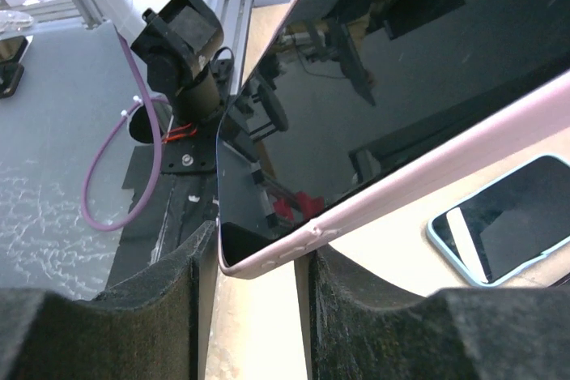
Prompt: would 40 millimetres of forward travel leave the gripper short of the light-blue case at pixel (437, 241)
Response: yes

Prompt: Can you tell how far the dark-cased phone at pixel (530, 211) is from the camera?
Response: approx. 307 millimetres

